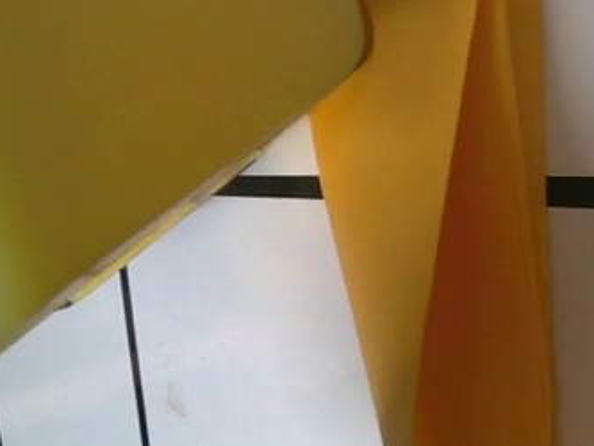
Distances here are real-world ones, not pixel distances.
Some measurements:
- direct distance the spot at (477, 72)–the spot at (527, 216): 20 mm.
- depth order the spot at (425, 229) vs the spot at (282, 302) - farther: The spot at (282, 302).
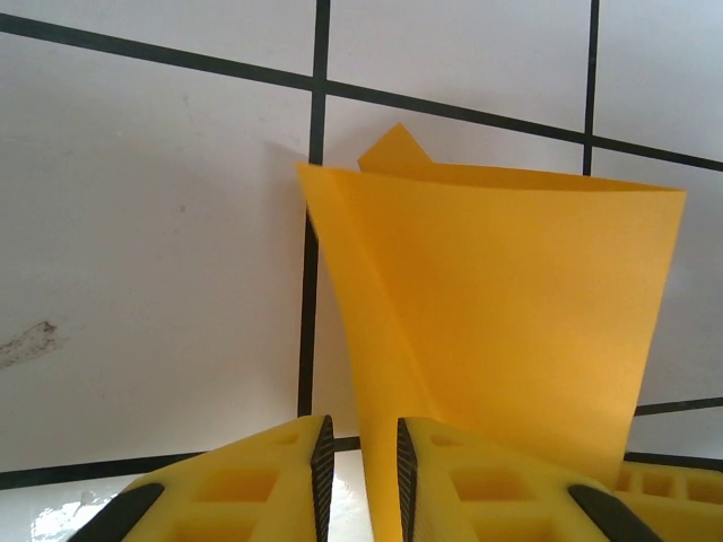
- direct distance the spot at (358, 234)–the spot at (501, 242): 46 mm.
- depth order the spot at (88, 414) vs the spot at (501, 242) - farther: The spot at (501, 242).
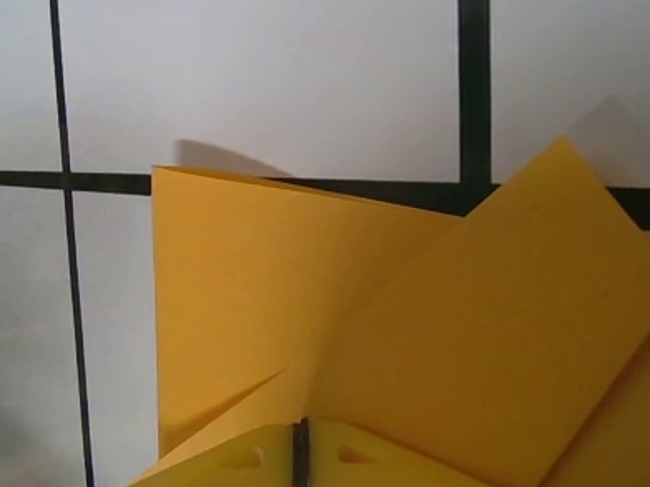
- direct distance the spot at (0, 393)–the spot at (72, 135): 91 mm.
- depth order the spot at (72, 135) vs the spot at (25, 456) - farther: The spot at (25, 456).
